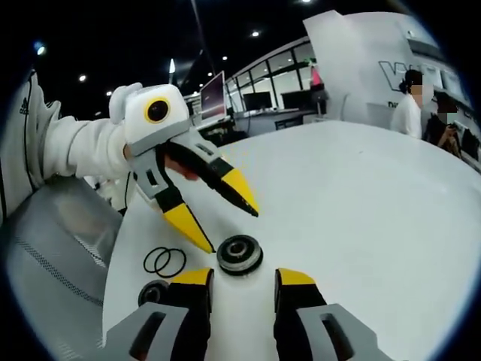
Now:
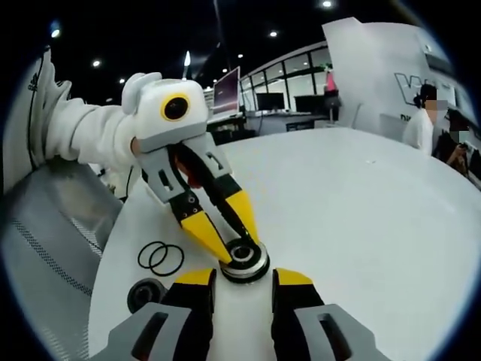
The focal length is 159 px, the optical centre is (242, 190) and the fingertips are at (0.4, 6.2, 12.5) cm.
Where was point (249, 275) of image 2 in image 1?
[245, 268]
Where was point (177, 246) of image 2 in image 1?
[179, 249]
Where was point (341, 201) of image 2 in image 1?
[331, 193]
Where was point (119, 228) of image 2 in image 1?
[122, 238]
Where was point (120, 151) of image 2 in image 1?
[114, 159]
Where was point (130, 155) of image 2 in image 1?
[123, 161]
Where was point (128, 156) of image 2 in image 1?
[122, 162]
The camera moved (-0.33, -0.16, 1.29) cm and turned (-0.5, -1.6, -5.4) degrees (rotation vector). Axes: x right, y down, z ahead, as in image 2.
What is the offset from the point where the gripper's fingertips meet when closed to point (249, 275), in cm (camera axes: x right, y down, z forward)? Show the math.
Match in image 1: (245, 268)
Lens distortion: small
Without the rotation = (245, 268) rotated by (0.5, 1.6, 5.4) degrees = (242, 266)
Parallax in y = 266 - 275 = -9 px, too small to triangulate
Depth ≈ 11.2 cm
Right of the camera ≈ 0.6 cm
Down from the camera ≈ 6.7 cm
Offset = (right, down, depth) - fingertips = (0.6, 6.7, 11.2) - (0.4, 6.2, 12.5) = (0.2, 0.5, -1.3) cm
Is that point where the fingertips would close? yes
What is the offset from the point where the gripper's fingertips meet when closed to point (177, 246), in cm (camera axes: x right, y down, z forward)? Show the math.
Match in image 1: (179, 249)
Lens distortion: small
Without the rotation = (179, 249) rotated by (0.5, 1.6, 5.4) degrees = (179, 241)
Parallax in y = 241 - 246 = -5 px, too small to triangulate
Depth ≈ 16.5 cm
Right of the camera ≈ -7.5 cm
Down from the camera ≈ 6.4 cm
Offset = (right, down, depth) - fingertips = (-7.5, 6.4, 16.5) - (0.4, 6.2, 12.5) = (-7.9, 0.2, 4.0) cm
Is that point where the fingertips would close? no
